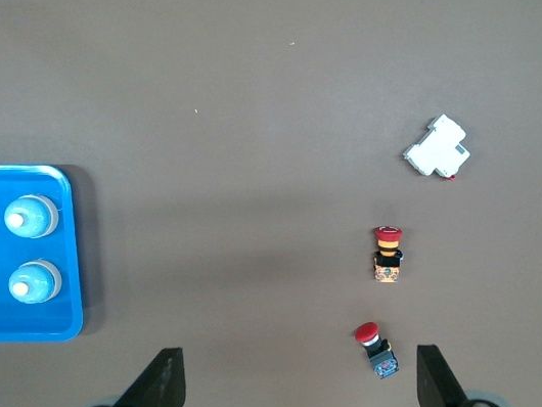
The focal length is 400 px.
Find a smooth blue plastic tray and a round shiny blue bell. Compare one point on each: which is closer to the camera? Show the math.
Smooth blue plastic tray: at (54, 319), depth ≈ 61.0 cm
Round shiny blue bell: at (32, 215), depth ≈ 55.2 cm
Depths: 55.2 < 61.0
Closer to the camera: round shiny blue bell
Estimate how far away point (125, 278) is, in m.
0.606
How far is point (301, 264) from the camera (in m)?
0.600
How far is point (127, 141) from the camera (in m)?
0.576
